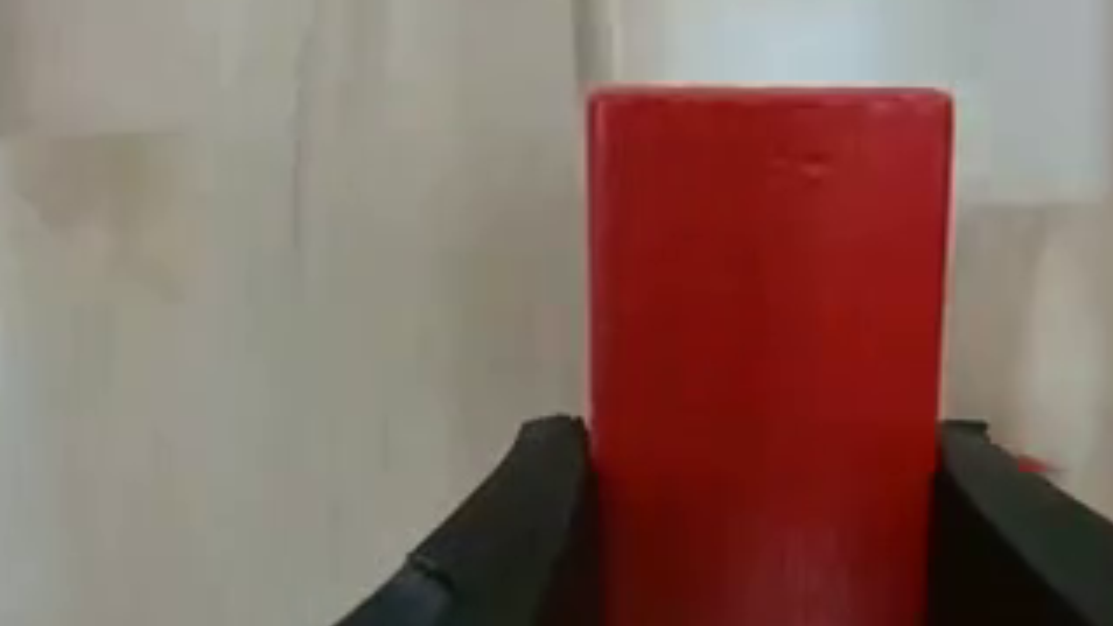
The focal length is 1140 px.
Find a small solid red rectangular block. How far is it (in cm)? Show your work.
Position in the image: (768, 190)
Opposite edges: (603, 489), (929, 489)
Span in pixels = 929 - 603 = 326 px
Real span ≈ 2.6 cm
Distance = focal length * real span / span in pixels = 1140 * 2.6 / 326 = 9.1 cm
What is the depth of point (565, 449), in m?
0.097
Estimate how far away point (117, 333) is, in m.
0.215
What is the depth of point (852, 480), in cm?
9.1
